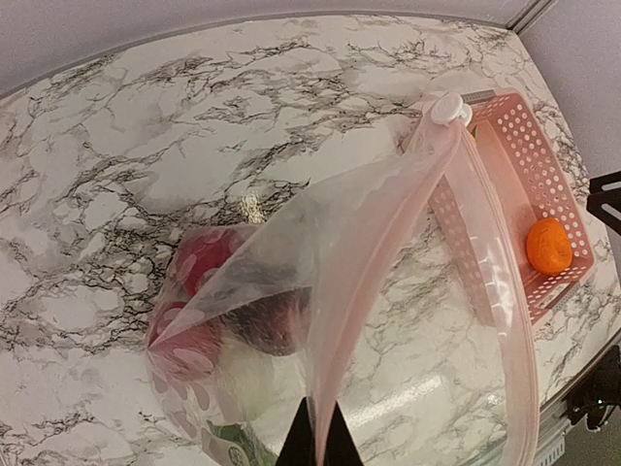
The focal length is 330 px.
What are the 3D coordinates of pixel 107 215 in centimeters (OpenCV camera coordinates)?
(-24.1, -2.8, 32.5)

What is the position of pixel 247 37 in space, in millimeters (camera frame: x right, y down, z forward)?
(-99, -293, 407)

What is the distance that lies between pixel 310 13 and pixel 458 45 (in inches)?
10.91

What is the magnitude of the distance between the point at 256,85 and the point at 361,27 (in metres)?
0.22

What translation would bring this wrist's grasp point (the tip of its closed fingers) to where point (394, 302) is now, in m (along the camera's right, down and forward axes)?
(0.090, 0.021, 0.279)

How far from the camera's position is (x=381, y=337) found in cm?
36.1

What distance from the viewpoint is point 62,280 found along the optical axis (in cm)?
29.9

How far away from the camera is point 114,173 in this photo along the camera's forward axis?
335mm

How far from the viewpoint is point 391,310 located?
0.37 m

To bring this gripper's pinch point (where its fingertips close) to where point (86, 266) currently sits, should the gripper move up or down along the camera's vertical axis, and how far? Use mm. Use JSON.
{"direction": "up", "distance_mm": 22}

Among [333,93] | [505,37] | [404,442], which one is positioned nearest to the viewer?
[404,442]

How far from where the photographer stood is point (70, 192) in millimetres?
319

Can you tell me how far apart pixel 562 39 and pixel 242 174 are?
2.388ft

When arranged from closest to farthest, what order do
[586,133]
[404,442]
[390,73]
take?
[404,442] < [390,73] < [586,133]

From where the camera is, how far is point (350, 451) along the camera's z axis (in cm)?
6.3

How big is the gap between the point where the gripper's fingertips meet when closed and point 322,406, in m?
0.01

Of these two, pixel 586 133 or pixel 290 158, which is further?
pixel 586 133

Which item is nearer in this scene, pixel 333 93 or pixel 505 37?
pixel 333 93

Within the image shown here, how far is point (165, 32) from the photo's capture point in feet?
1.28

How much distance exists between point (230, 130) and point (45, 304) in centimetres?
31.1

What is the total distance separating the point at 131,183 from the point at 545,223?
21.48 inches

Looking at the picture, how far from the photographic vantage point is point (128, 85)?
359 mm

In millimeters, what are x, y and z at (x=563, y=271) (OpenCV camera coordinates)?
(353, 46, 377)

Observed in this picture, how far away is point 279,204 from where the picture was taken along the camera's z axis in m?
0.37

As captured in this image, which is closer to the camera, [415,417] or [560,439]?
[415,417]

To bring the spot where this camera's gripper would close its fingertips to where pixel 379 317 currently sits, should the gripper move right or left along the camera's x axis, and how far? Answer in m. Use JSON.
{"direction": "right", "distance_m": 0.072}

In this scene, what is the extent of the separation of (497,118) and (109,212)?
0.56 meters
